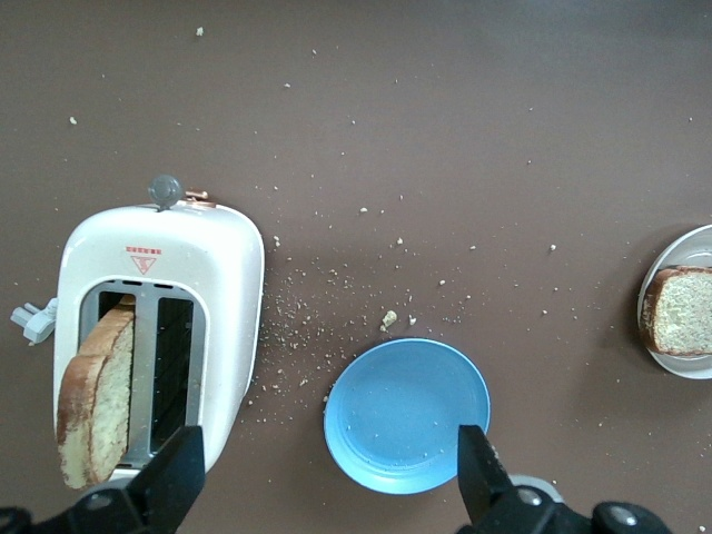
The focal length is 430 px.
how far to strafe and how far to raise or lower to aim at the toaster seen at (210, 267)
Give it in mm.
98 mm left, 52 mm up
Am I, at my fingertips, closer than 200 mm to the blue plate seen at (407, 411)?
no
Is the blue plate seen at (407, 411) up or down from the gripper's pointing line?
down
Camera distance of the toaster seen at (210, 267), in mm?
311 mm
